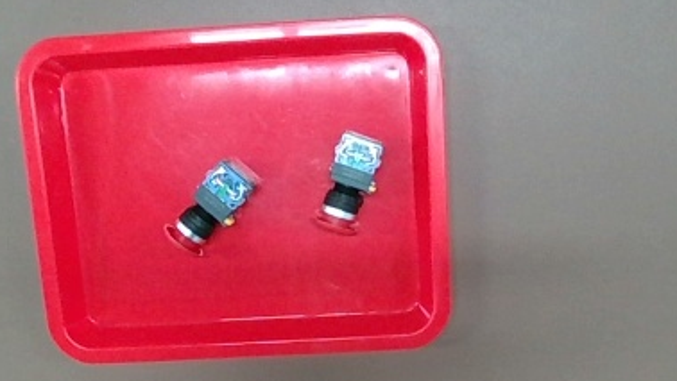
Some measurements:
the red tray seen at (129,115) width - 13in
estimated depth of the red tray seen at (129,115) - 22in
